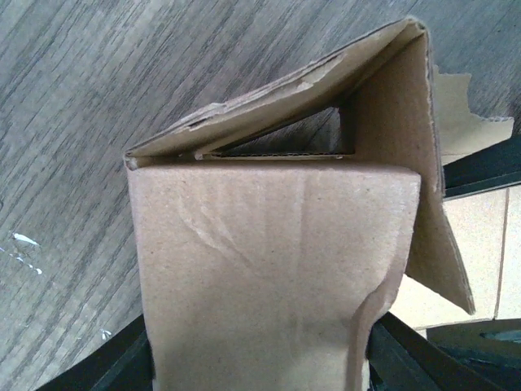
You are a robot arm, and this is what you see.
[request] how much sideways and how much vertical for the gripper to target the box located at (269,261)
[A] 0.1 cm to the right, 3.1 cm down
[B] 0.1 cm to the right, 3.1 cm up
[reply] [B]
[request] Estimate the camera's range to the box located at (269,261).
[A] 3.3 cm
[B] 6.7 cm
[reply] [B]
